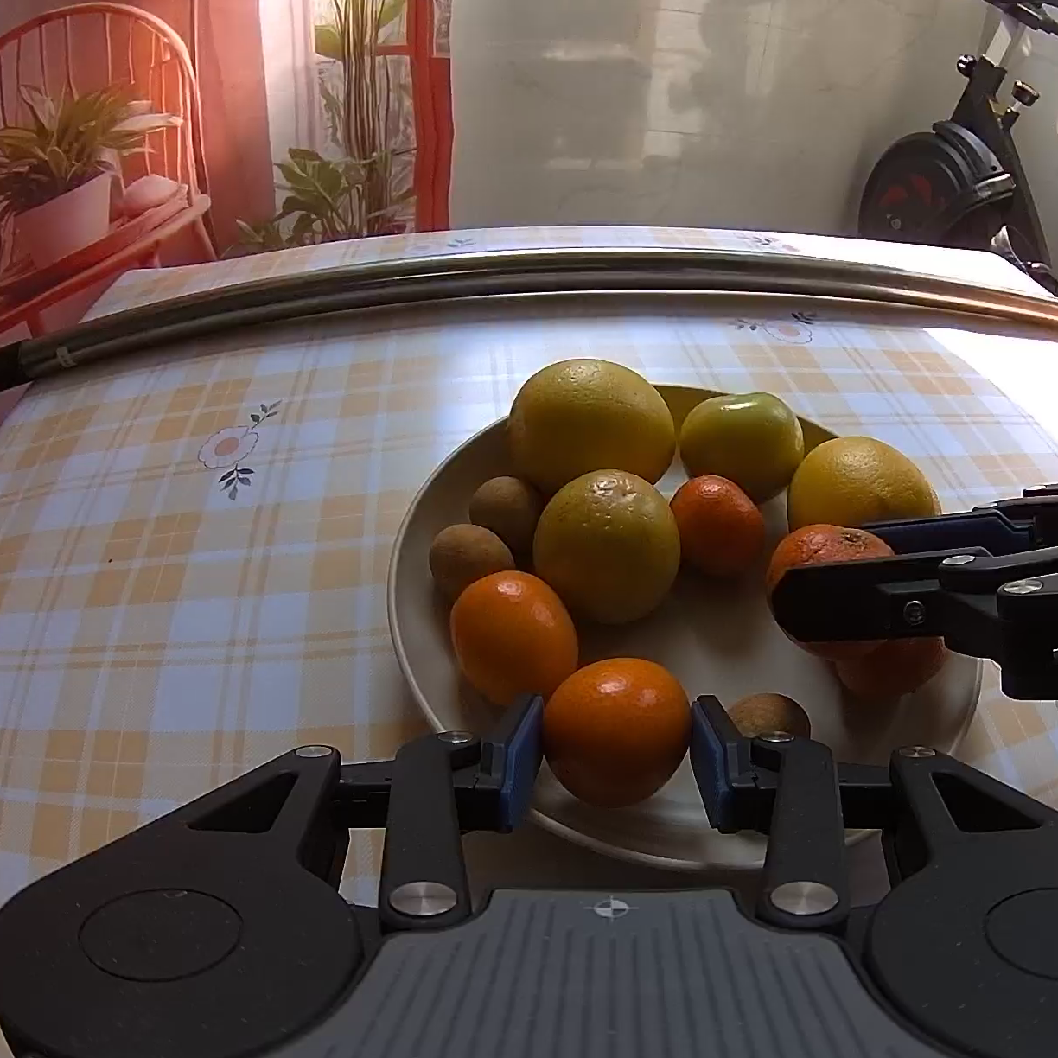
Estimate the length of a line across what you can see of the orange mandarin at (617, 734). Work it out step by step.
Actual span ≈ 3.4 cm
Opposite edges: (617, 658), (617, 807)
Apparent span = 807 - 658 = 149 px
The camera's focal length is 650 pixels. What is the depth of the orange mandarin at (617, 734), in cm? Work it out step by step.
Depth = focal length * actual span / apparent span = 650 * 3.4 / 149 = 14.8 cm
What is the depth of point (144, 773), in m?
0.158
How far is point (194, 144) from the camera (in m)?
0.595
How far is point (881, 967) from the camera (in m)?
0.047
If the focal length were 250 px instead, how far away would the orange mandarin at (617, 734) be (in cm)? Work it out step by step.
Depth = focal length * actual span / apparent span = 250 * 3.4 / 149 = 5.7 cm
